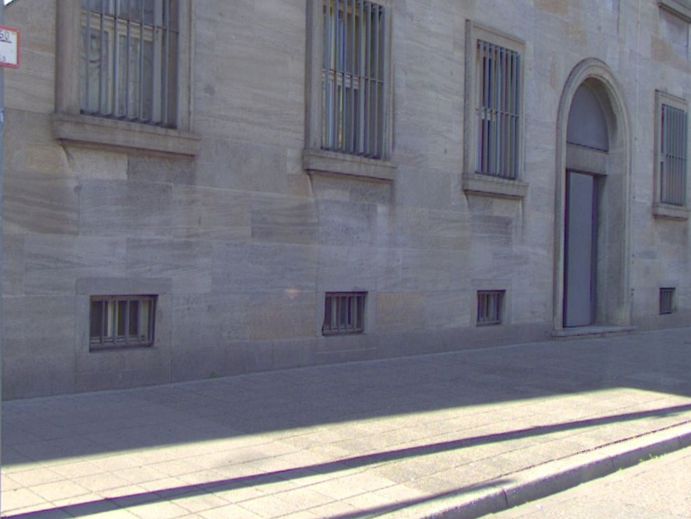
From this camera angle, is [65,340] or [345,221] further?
[345,221]

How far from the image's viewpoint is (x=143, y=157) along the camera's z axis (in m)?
8.08

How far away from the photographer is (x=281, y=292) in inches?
377

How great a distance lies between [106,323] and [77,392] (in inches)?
34.5

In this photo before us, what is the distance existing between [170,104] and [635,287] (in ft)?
36.0

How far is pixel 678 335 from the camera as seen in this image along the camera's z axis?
52.2 ft

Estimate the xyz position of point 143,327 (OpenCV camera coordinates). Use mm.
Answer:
(-2121, 683, 8366)

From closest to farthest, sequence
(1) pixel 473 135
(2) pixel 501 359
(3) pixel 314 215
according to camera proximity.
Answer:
(3) pixel 314 215, (2) pixel 501 359, (1) pixel 473 135

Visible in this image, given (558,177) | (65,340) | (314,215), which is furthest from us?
(558,177)

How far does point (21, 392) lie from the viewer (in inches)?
279

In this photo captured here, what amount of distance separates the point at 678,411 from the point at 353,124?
5.08 metres

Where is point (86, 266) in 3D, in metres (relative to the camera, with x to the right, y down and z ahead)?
(-2.48, 0.06, 7.57)

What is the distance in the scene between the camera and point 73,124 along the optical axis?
24.2 ft

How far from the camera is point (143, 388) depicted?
7.86 m

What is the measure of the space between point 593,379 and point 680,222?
9218 mm

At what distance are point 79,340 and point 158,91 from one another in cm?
273

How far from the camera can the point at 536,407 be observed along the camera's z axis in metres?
8.25

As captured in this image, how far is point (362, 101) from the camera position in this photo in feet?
34.4

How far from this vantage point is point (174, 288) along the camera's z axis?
835 cm

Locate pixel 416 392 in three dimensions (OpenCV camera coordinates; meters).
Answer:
(0.68, 1.29, 8.51)

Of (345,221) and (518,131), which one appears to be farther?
(518,131)

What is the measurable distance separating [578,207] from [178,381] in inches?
373
